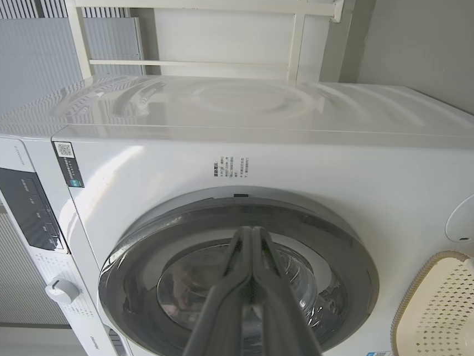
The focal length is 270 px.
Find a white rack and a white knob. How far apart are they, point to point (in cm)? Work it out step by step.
White rack: pixel (296, 7), depth ≈ 92.9 cm
White knob: pixel (61, 289), depth ≈ 46.2 cm
Offset in the image plane ≈ 95.8 cm
Depth offset = 92.9 − 46.2 = 46.7 cm
Straight-line distance = √(offset in the image plane² + depth offset²) = √(95.8² + 46.7²) = 106.6 cm
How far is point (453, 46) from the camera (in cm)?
55.0
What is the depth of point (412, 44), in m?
0.681
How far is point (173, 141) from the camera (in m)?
0.338
